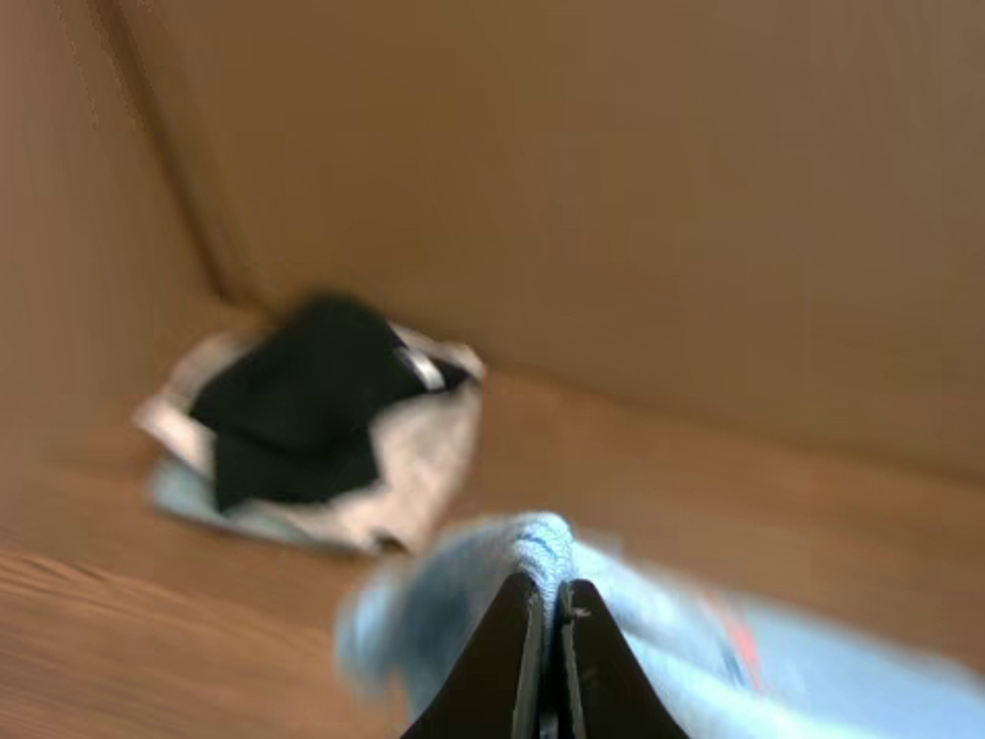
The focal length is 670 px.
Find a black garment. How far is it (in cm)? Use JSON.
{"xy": [290, 407], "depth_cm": 61.6}
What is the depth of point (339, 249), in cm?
76.4
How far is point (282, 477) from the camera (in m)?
0.609
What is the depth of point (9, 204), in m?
0.581
